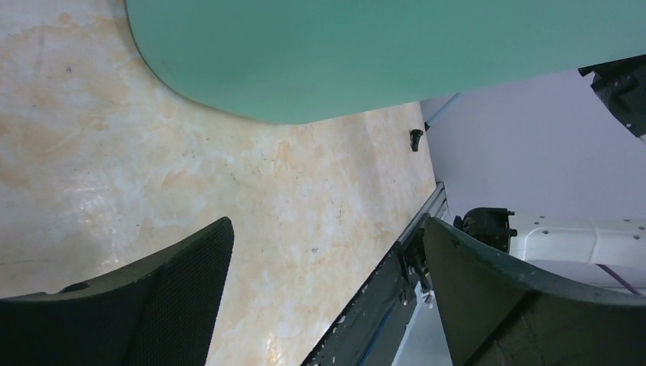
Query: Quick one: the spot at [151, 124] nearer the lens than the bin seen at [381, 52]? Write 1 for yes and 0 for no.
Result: 0
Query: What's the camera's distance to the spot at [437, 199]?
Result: 78.5 cm.
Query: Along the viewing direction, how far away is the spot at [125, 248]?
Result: 17.1 cm.
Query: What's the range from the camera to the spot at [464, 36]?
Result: 14.6 cm.
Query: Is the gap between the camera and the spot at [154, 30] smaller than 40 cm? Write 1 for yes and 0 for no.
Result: 1
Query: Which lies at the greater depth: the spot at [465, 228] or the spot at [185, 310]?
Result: The spot at [465, 228].
